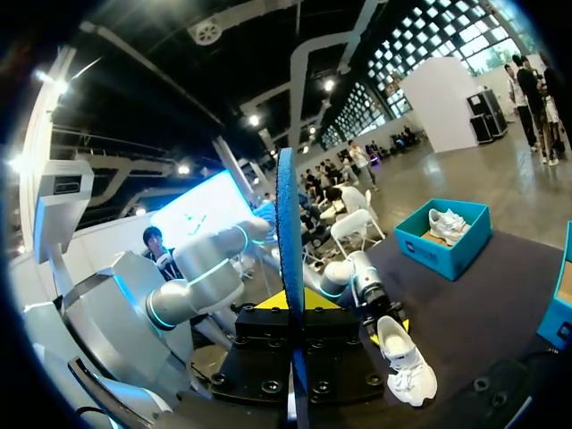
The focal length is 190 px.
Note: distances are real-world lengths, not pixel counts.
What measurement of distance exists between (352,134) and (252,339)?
813.3 cm

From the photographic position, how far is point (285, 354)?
6.4cm

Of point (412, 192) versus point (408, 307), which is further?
point (412, 192)

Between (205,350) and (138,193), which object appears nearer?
(205,350)

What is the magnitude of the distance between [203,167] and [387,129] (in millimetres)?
7194

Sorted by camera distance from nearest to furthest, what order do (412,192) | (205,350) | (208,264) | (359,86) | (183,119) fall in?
(208,264), (205,350), (412,192), (183,119), (359,86)

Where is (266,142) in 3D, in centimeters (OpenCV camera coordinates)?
(-121.1, -294.5, 668.0)

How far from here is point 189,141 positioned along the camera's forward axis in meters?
4.81

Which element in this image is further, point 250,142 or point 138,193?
point 250,142

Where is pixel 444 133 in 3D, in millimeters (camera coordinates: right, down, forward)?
(4442, -2623, 3979)

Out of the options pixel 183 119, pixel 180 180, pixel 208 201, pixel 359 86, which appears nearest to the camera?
pixel 208 201

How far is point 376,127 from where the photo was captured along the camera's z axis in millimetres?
6549

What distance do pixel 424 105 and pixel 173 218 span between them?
678.4cm

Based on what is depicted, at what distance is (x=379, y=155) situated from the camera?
273.91 inches

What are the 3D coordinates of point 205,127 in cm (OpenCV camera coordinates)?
(-286.7, -283.7, 475.5)

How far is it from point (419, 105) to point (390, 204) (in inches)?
153.27

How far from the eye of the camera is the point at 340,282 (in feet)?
1.98

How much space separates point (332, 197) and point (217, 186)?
1.48 metres

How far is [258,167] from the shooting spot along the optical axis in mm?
6699

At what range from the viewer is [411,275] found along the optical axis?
25.35 inches

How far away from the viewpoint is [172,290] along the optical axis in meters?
0.37

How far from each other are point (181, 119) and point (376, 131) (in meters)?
7.01

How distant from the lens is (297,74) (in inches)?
181.45
